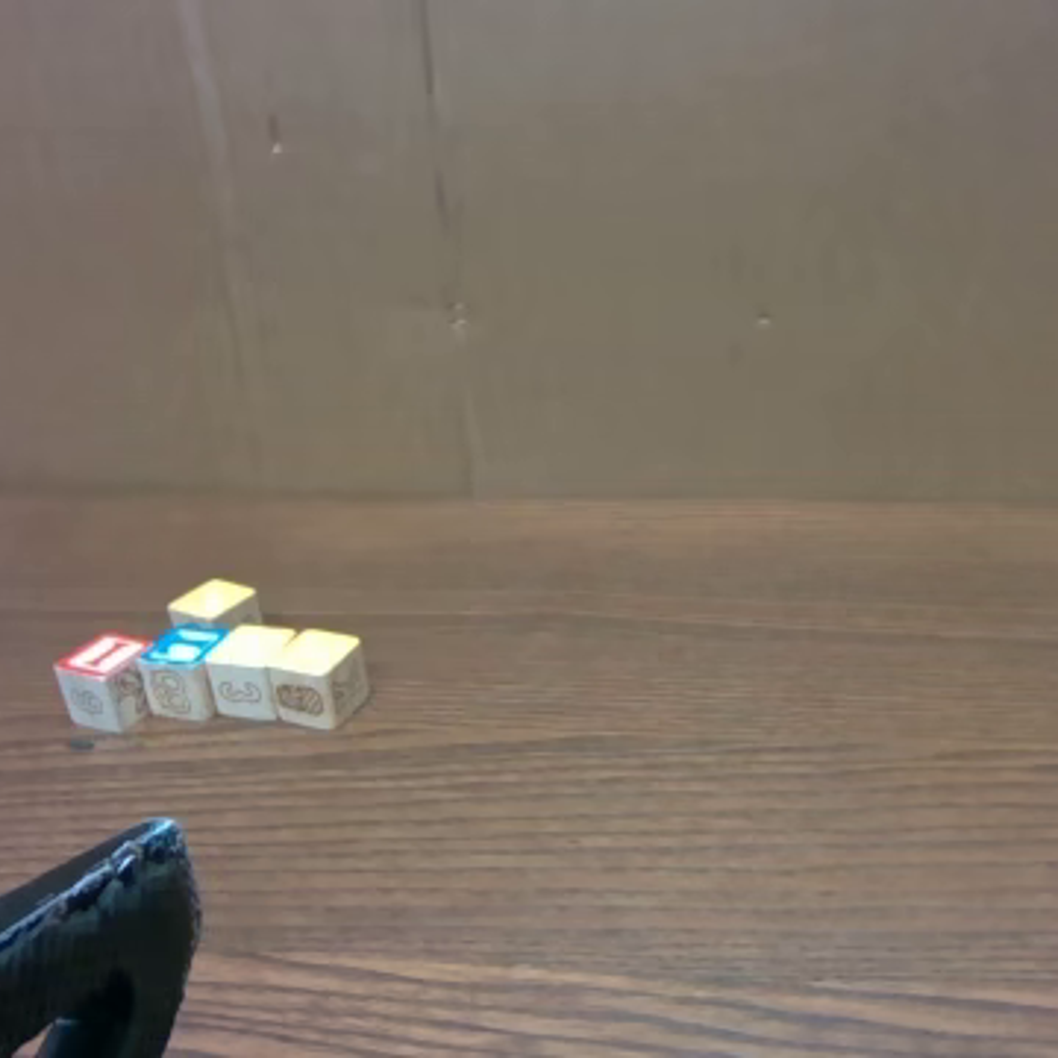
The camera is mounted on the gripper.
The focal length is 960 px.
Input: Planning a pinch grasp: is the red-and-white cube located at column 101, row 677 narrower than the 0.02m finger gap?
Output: No.
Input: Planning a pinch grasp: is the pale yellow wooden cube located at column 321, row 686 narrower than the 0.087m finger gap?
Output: Yes.
